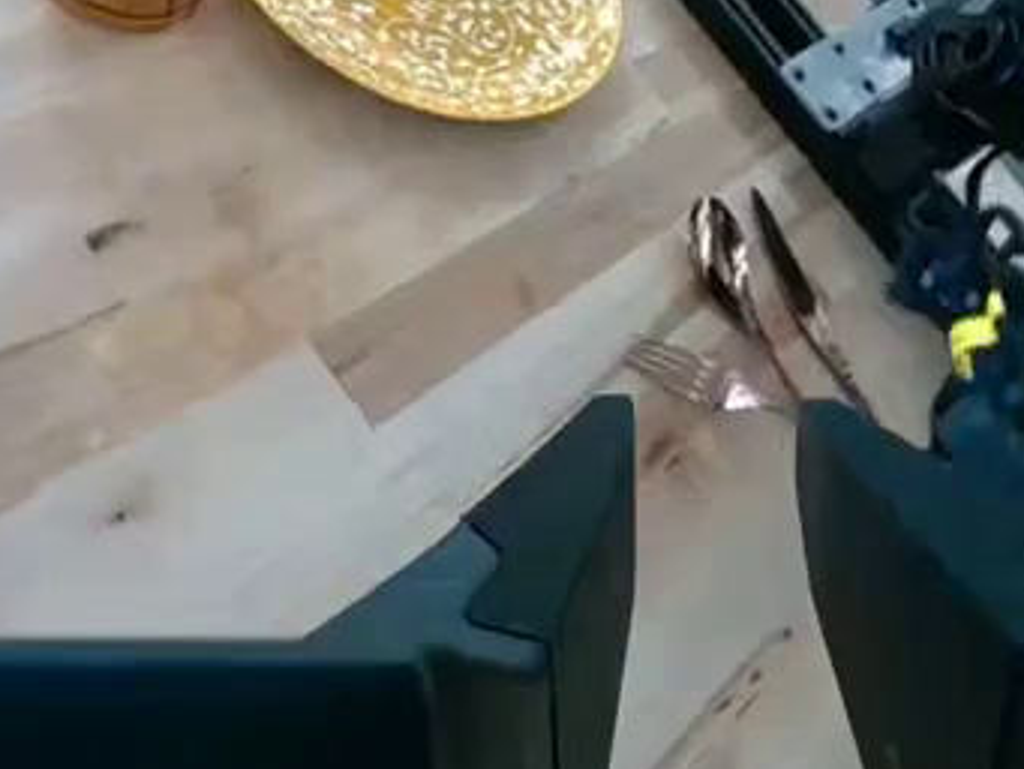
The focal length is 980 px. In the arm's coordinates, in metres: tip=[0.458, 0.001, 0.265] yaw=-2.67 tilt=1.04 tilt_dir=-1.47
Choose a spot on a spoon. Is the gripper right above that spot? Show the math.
Spoon: pixel (722, 262)
Going straight down, the gripper lands at: (211, 748)
Gap right in the picture: about 0.199 m
Gap up in the picture: about 0.242 m
Picture right, in the arm's axes = (cos(yaw), sin(yaw)) = (cos(-2.67), sin(-2.67)) = (-0.891, -0.454)
Picture up, in the arm's axes = (-sin(yaw), cos(yaw)) = (0.454, -0.891)
Move = gap right * picture right + gap up * picture up = 0.199 * (-0.891, -0.454) + 0.242 * (0.454, -0.891) = (-0.067, -0.306) m
New position = tip + move = (0.458, 0.001) + (-0.067, -0.306) = (0.391, -0.305) m
Distance to move = sqrt((-0.067)^2 + (-0.306)^2) = 0.313 m
Lined up (within 0.02 m)? 0.313 >= 0.02, so no
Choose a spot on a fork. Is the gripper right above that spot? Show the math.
Fork: pixel (683, 367)
Going straight down, the gripper lands at: (211, 748)
Gap right in the picture: about 0.178 m
Gap up in the picture: about 0.179 m
Picture right, in the arm's axes = (cos(yaw), sin(yaw)) = (cos(-2.67), sin(-2.67)) = (-0.891, -0.454)
Picture up, in the arm's axes = (-sin(yaw), cos(yaw)) = (0.454, -0.891)
Move = gap right * picture right + gap up * picture up = 0.178 * (-0.891, -0.454) + 0.179 * (0.454, -0.891) = (-0.077, -0.240) m
New position = tip + move = (0.458, 0.001) + (-0.077, -0.240) = (0.381, -0.239) m
Distance to move = sqrt((-0.077)^2 + (-0.240)^2) = 0.252 m
Lined up (within 0.02 m)? 0.252 >= 0.02, so no
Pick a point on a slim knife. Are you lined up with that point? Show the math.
Slim knife: pixel (803, 301)
Going straight down, the gripper lands at: (211, 748)
Gap right in the picture: about 0.257 m
Gap up in the picture: about 0.239 m
Picture right, in the arm's axes = (cos(yaw), sin(yaw)) = (cos(-2.67), sin(-2.67)) = (-0.891, -0.454)
Picture up, in the arm's axes = (-sin(yaw), cos(yaw)) = (0.454, -0.891)
Move = gap right * picture right + gap up * picture up = 0.257 * (-0.891, -0.454) + 0.239 * (0.454, -0.891) = (-0.120, -0.330) m
New position = tip + move = (0.458, 0.001) + (-0.120, -0.330) = (0.338, -0.329) m
Distance to move = sqrt((-0.120)^2 + (-0.330)^2) = 0.351 m
Lined up (within 0.02 m)? 0.351 >= 0.02, so no
